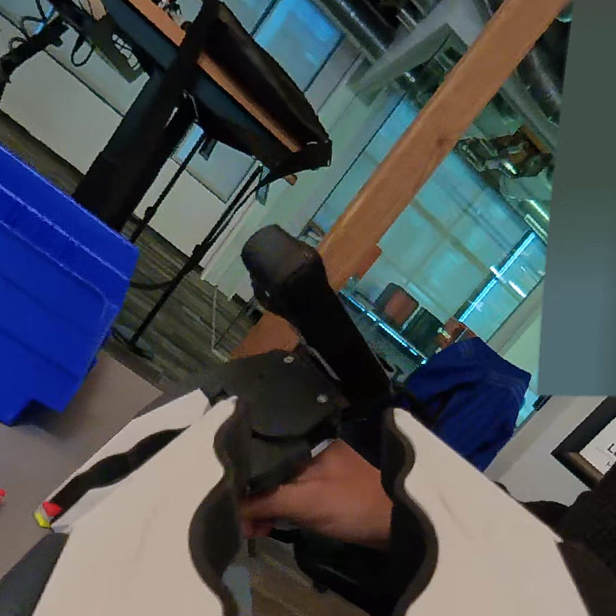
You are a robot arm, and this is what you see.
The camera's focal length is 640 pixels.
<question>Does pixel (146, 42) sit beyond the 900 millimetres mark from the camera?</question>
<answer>yes</answer>
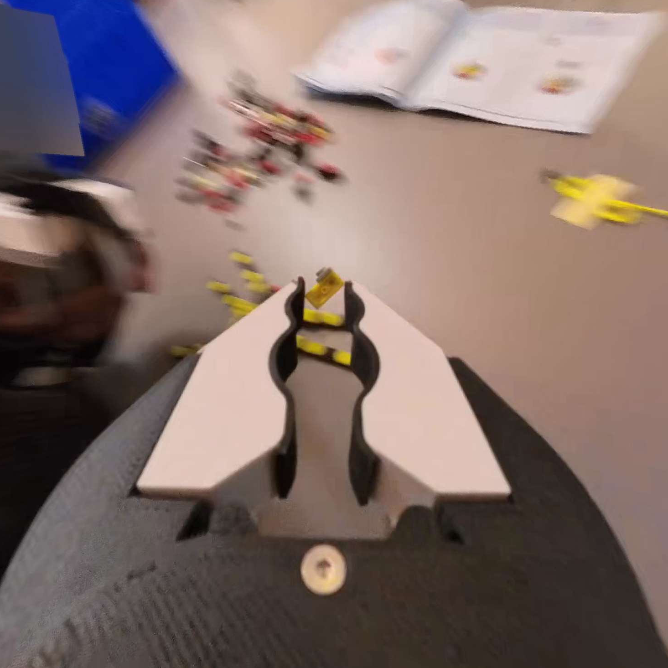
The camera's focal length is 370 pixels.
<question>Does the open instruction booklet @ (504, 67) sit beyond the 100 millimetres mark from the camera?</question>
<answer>yes</answer>
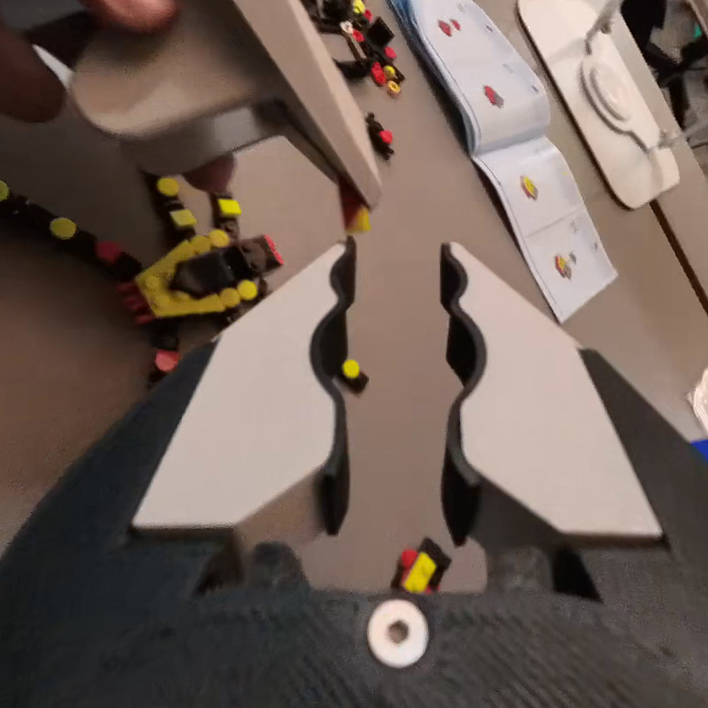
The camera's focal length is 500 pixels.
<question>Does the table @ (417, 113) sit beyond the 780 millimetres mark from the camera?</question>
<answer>no</answer>
